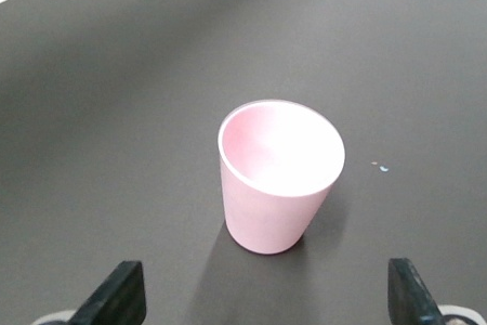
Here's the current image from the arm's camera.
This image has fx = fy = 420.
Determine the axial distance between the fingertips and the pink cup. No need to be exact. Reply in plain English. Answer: About 130 millimetres, forward only.
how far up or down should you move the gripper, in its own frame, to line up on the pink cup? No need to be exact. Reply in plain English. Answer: A correction of 36 millimetres up.
